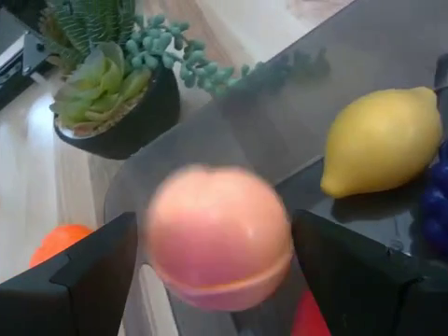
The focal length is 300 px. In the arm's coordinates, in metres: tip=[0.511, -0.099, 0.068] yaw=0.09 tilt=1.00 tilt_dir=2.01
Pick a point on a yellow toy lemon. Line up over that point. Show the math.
Yellow toy lemon: at (380, 140)
Going straight down, the gripper lands at: (216, 221)
Error right in the picture: about 0.063 m
Error up in the picture: about 0.037 m
Picture right, in the arm's axes = (cos(yaw), sin(yaw)) = (cos(0.09), sin(0.09)) = (0.996, 0.090)
Picture up, in the arm's axes = (-sin(yaw), cos(yaw)) = (-0.090, 0.996)
Move = error right * picture right + error up * picture up = 0.063 * (0.996, 0.090) + 0.037 * (-0.090, 0.996) = (0.059, 0.043) m
Target = tip + move = (0.511, -0.099) + (0.059, 0.043) = (0.570, -0.056) m
Length of the move = sqrt(0.059^2 + 0.043^2) = 0.073 m
Lined up to begin with (within 0.02 m)? 0.073 >= 0.02, so no
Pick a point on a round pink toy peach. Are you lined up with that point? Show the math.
Round pink toy peach: at (219, 232)
Going straight down, the gripper lands at: (216, 221)
Error right in the picture: about 0.008 m
Error up in the picture: about -0.012 m
Picture right, in the arm's axes = (cos(yaw), sin(yaw)) = (cos(0.09), sin(0.09)) = (0.996, 0.090)
Picture up, in the arm's axes = (-sin(yaw), cos(yaw)) = (-0.090, 0.996)
Move = error right * picture right + error up * picture up = 0.008 * (0.996, 0.090) + (-0.012) * (-0.090, 0.996) = (0.009, -0.011) m
Target = tip + move = (0.511, -0.099) + (0.009, -0.011) = (0.520, -0.110) m
Length of the move = sqrt(0.009^2 + (-0.011)^2) = 0.014 m
Lined up (within 0.02 m)? 0.014 < 0.02, so yes
